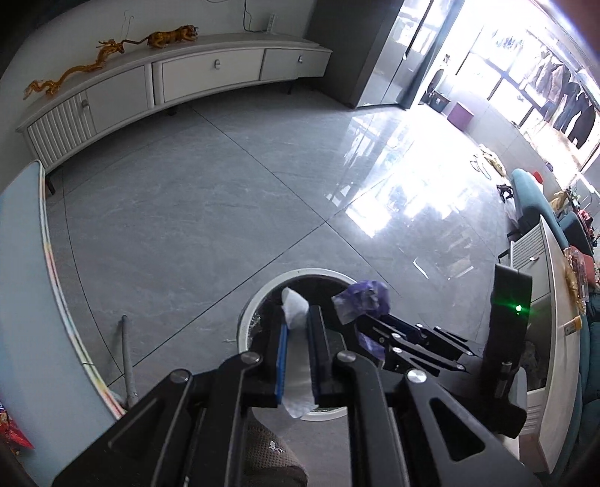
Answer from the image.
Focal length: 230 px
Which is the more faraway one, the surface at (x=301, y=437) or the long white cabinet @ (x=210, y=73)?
long white cabinet @ (x=210, y=73)
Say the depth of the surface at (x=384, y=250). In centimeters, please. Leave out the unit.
80.9
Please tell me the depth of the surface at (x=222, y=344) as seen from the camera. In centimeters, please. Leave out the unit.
52.2
